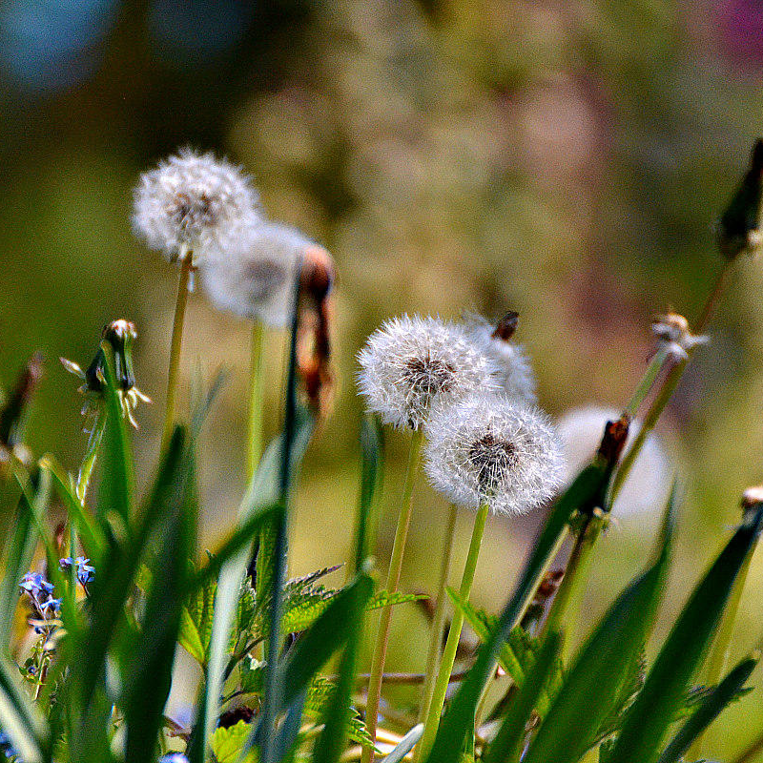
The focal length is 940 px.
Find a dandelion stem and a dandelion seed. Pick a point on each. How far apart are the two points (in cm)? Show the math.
Dandelion stem: at (438, 620), depth ~ 30.1 cm
Dandelion seed: at (422, 368), depth ~ 29.9 cm
Gap in the image plane ~ 8.1 cm
Depth gap = 30.1 - 29.9 = 0.2 cm
Straight-line distance = sqrt(gap in the image plane**2 + depth gap**2) = sqrt(8.1**2 + 0.2**2) = 8.1 cm
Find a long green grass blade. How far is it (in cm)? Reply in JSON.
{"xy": [18, 561], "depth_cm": 27.3}
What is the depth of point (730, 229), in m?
0.356
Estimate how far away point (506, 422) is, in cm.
28.4
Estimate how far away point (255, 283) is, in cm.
41.3
